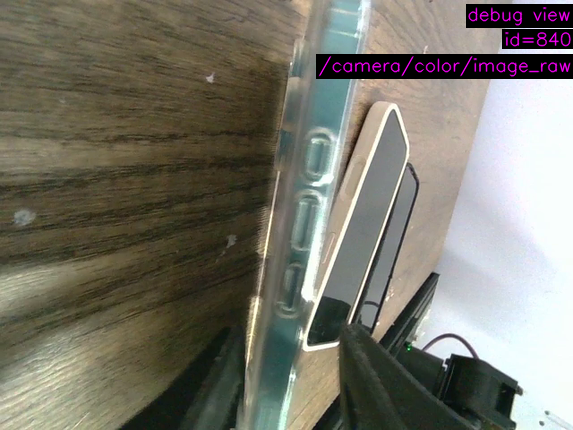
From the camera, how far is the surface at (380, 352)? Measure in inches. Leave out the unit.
2.9
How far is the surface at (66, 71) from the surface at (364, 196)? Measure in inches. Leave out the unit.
6.4
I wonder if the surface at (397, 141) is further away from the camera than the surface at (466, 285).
no
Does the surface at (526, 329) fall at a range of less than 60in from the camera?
yes
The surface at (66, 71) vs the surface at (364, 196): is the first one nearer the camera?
yes
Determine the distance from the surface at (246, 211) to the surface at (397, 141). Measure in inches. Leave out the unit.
5.4
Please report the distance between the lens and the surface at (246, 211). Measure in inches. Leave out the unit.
5.3
